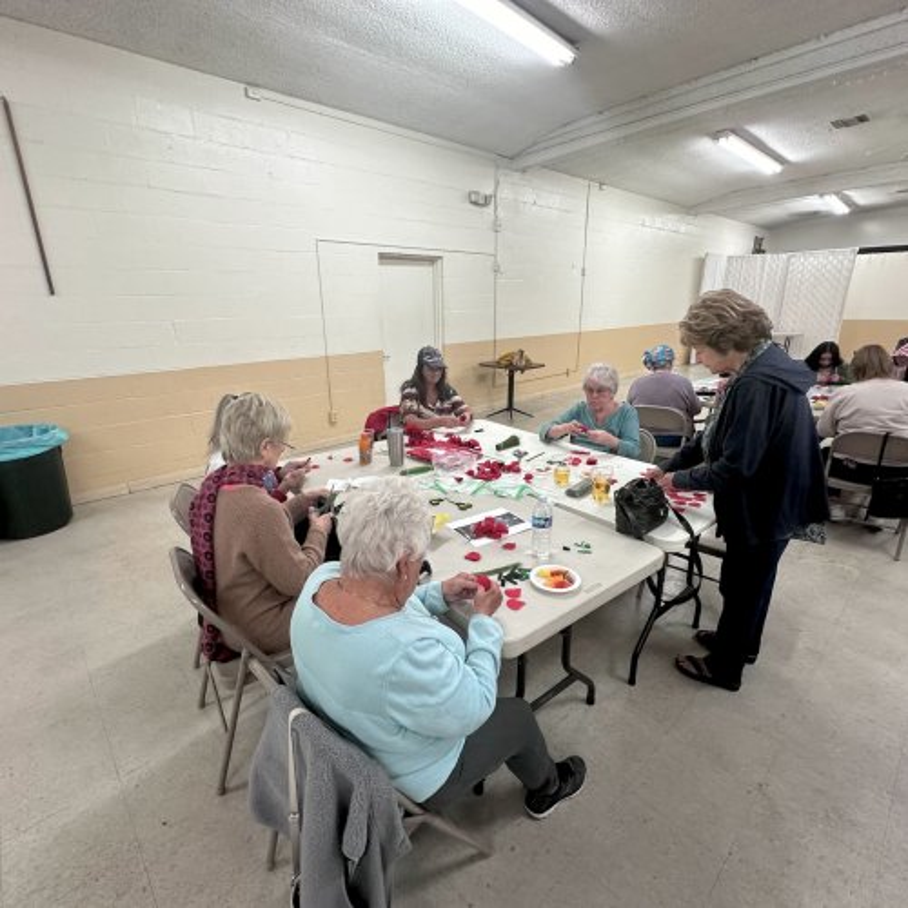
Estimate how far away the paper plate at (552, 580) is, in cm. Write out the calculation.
Edges: (529, 578), (581, 581)
Real size ≈ 15.0 cm
Size in pixels = √((581 − 529)² + (581 − 578)²) = 52 px
Focal length ≈ 480 px
Depth = focal length × real size / size in pixels = 480 × 15.0 / 52 = 138.5 cm
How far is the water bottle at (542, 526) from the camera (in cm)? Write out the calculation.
Edges: (543, 497), (540, 563)
Real size ≈ 21.2 cm
Size in pixels = √((543 − 540)² + (563 − 497)²) = 66 px
Depth = focal length × real size / size in pixels = 480 × 21.2 / 66 = 154.2 cm
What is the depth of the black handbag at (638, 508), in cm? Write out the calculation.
Edges: (641, 477), (641, 539)
Real size ≈ 20.9 cm
Size in pixels = 539 − 477 = 62 px
Depth = focal length × real size / size in pixels = 480 × 20.9 / 62 = 161.8 cm
